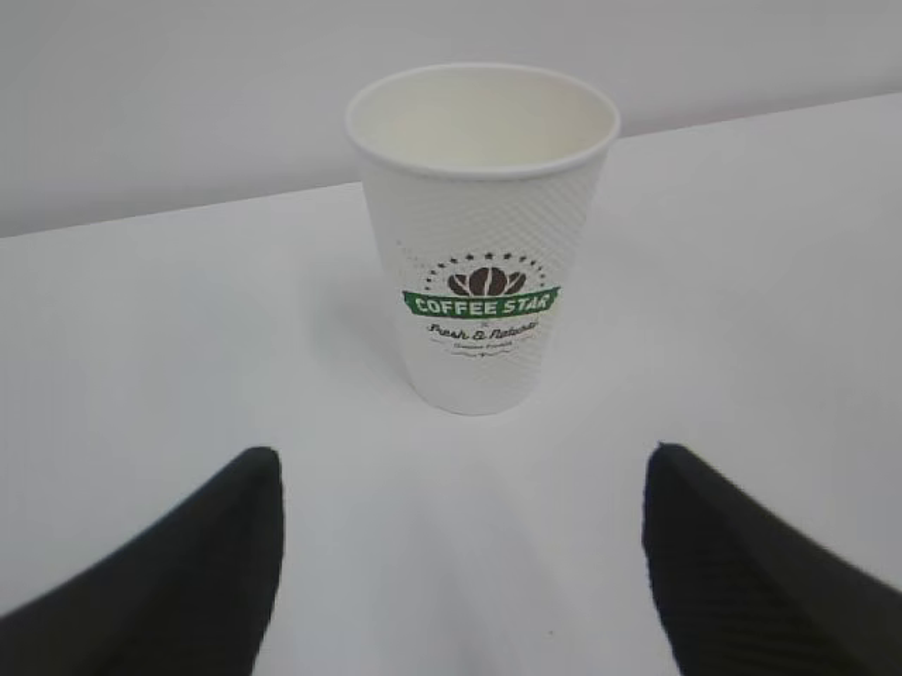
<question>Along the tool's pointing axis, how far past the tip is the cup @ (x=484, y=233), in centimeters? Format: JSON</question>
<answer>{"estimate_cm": 11.7}</answer>
